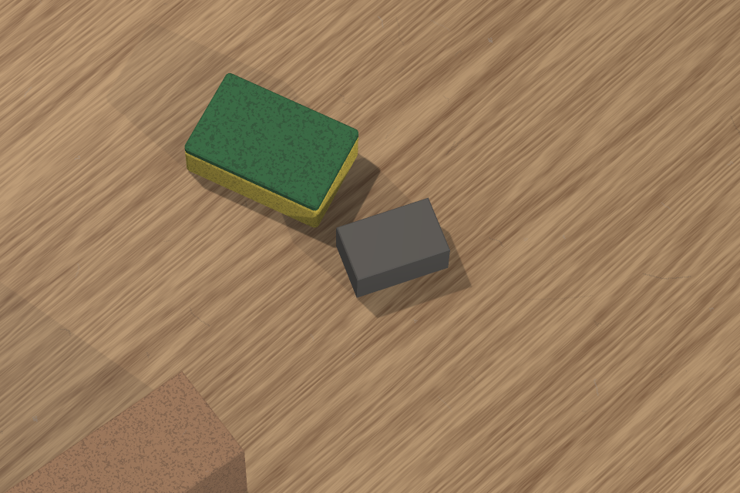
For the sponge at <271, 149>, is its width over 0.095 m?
no
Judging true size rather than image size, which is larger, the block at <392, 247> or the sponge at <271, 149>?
the sponge
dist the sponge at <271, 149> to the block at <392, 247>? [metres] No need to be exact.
around 0.1 m
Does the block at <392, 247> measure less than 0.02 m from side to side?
no
